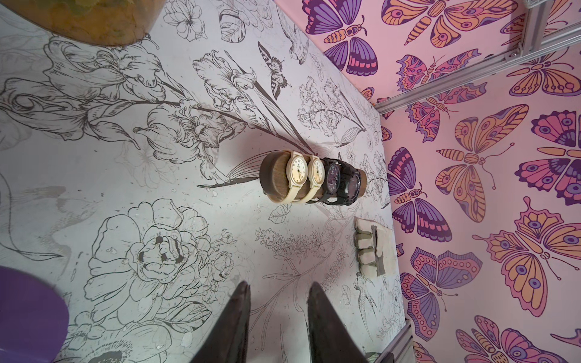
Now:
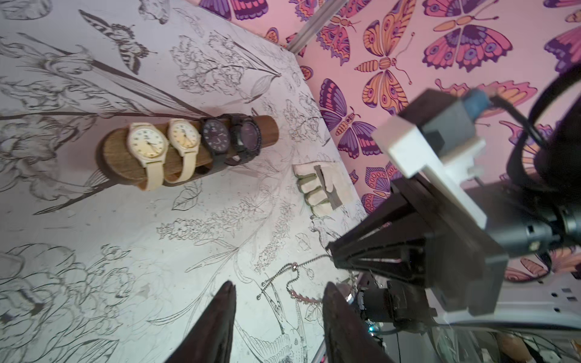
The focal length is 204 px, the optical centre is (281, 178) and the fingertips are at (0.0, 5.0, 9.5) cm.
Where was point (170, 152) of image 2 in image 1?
[304, 181]
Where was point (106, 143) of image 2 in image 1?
[276, 162]
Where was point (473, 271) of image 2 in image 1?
out of view
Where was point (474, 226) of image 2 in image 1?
out of view
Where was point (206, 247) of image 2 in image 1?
[280, 262]
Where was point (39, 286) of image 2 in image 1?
[184, 242]
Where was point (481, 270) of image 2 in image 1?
out of view
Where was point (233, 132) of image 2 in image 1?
[344, 179]
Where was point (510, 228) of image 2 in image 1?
out of view
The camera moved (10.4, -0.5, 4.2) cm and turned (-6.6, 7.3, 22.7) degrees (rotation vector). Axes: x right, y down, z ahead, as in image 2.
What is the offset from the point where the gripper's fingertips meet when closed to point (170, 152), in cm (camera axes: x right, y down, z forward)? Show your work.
In image 1: (304, 181)
Lens distortion: small
With the camera's turn undone = (304, 181) rotated by (6.6, -7.3, -22.7) degrees = (273, 154)
Disparity in x = 273 - 170 = 103 px
Pixels from centre = 273 - 281 = -8 px
Depth = (focal length * move right - pixels from centre * move ahead) / disparity = (204 * 10.4 - (-8) * 4.2) / 103 = (2121.6 - (-33.6)) / 103 = 2155.2 / 103 = 20.9 cm
Right of the camera: about -11.3 cm
Down from the camera: about -2.5 cm
Offset = (right, down, depth) - fingertips = (-11.3, -2.5, 20.9) - (0.0, 5.0, 9.5) = (-11.3, -7.5, 11.4) cm
Is that point where the fingertips would close? no
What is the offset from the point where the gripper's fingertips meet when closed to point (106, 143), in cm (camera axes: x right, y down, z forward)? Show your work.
In image 1: (276, 162)
Lens distortion: small
With the camera's turn undone = (276, 162) rotated by (6.6, -7.3, -22.7) degrees = (239, 147)
Disparity in x = 239 - 106 = 133 px
Pixels from centre = 239 - 281 = -42 px
Depth = (focal length * move right - pixels from centre * move ahead) / disparity = (204 * 10.4 - (-42) * 4.2) / 133 = (2121.6 - (-176.4)) / 133 = 2298 / 133 = 17.3 cm
Right of the camera: about -14.8 cm
Down from the camera: about -2.7 cm
Offset = (right, down, depth) - fingertips = (-14.8, -2.7, 17.3) - (0.0, 5.0, 9.5) = (-14.8, -7.7, 7.8) cm
Is that point where the fingertips would close? no
